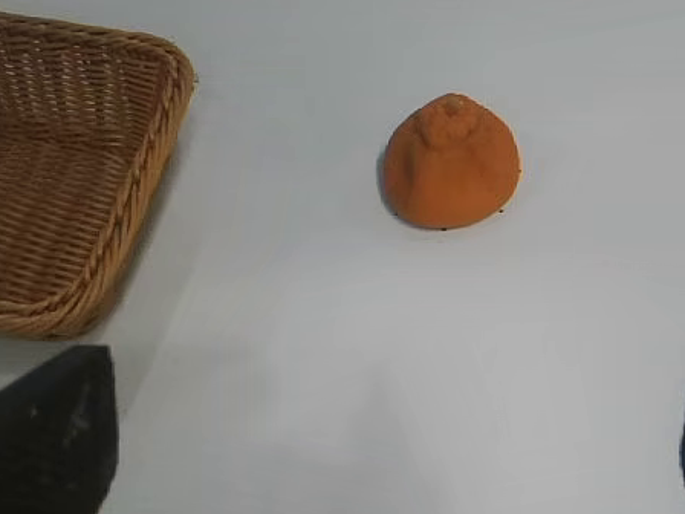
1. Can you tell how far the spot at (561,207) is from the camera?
Depth: 464 mm.
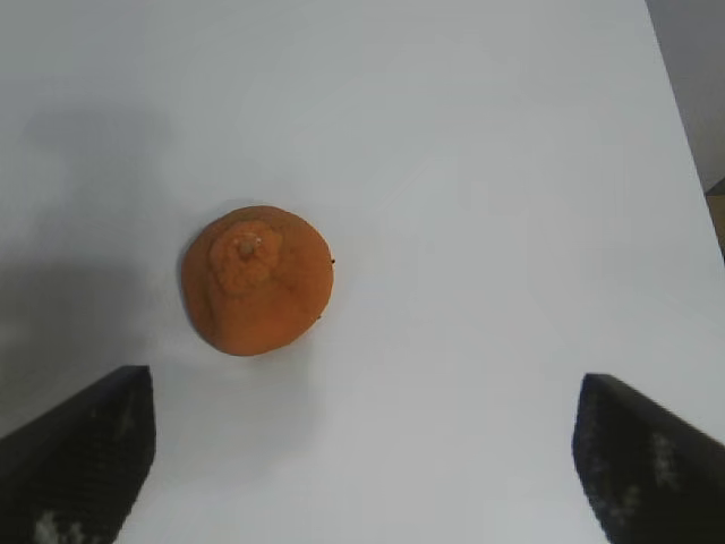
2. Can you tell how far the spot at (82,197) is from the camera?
Depth: 368 mm.
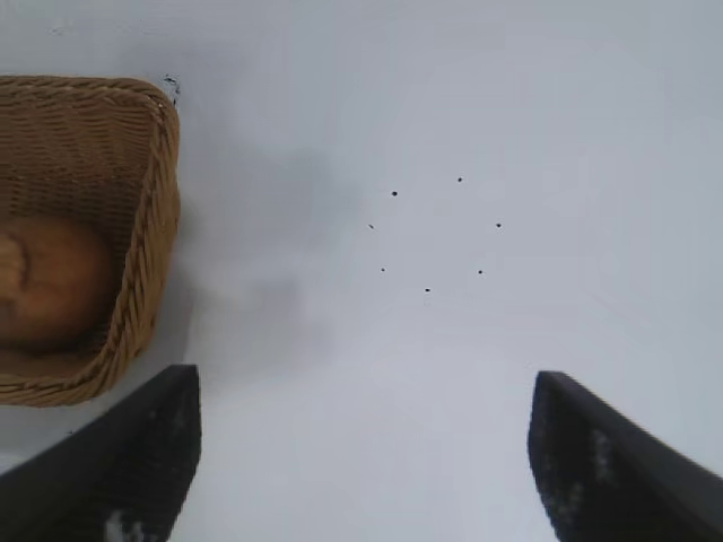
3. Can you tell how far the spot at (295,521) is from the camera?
Depth: 334 mm.
